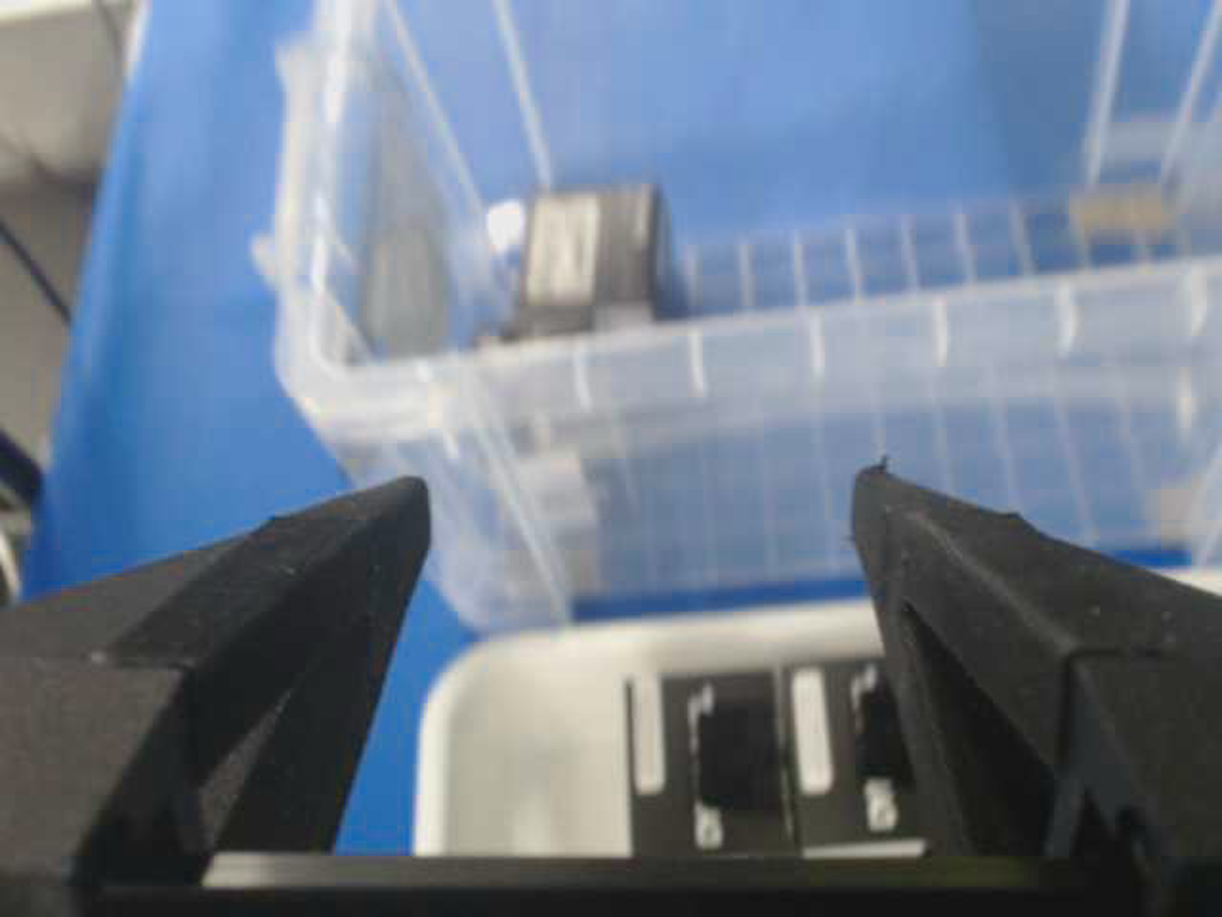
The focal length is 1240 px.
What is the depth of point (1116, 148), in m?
0.498
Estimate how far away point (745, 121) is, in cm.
51.6
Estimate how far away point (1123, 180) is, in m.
0.506
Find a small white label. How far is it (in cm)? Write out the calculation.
Pixel: (562, 220)
Edges: (531, 247), (595, 252)
Apparent size = √((595 − 531)² + (252 − 247)²) = 64 px
Real size ≈ 2.6 cm
Depth = focal length × real size ÷ apparent size = 1240 × 2.6 ÷ 64 = 50.4 cm
